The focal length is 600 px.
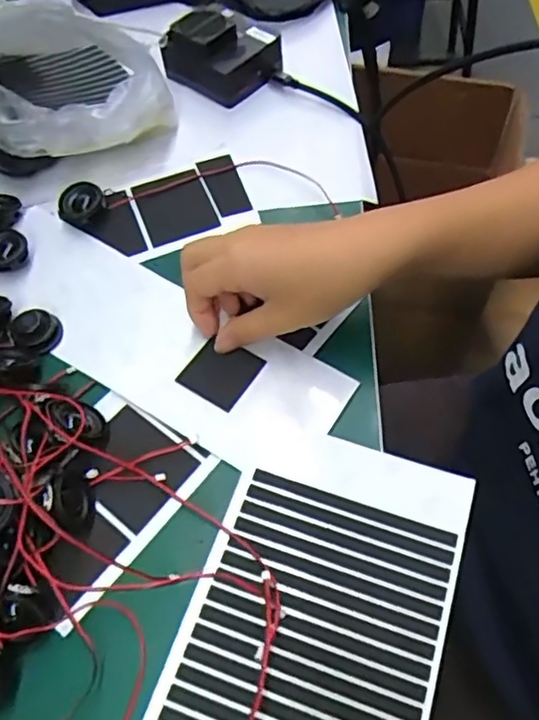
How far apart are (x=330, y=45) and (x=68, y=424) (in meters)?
0.461

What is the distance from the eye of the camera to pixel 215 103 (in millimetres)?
484

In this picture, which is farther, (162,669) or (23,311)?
(23,311)

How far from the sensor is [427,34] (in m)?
1.602

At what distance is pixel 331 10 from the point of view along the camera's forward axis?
0.557 metres

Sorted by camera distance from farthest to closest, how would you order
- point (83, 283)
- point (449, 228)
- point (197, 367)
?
1. point (83, 283)
2. point (197, 367)
3. point (449, 228)

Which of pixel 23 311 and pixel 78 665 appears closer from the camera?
pixel 78 665

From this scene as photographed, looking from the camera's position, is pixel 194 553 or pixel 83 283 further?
pixel 83 283

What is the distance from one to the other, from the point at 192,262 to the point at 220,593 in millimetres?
178

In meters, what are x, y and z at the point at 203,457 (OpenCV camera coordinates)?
(-0.036, 0.054, 0.335)

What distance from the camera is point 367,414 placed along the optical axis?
13.44 inches

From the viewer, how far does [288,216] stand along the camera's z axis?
42.3cm

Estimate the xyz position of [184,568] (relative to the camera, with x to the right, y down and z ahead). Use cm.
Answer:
(-4.3, 10.6, 30.9)

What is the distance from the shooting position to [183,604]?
0.297m

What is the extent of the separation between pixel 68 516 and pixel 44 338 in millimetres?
118

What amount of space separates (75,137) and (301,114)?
176 millimetres

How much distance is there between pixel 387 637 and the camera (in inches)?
11.31

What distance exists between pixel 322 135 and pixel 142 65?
0.475ft

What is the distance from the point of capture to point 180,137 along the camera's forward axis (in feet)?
1.533

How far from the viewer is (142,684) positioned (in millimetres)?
282

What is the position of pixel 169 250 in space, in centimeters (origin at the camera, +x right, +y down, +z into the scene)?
(-6.8, -7.5, 41.0)

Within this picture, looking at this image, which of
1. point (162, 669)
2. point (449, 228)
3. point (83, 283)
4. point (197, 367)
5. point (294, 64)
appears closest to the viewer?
point (162, 669)

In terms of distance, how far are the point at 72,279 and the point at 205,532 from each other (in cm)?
19.3
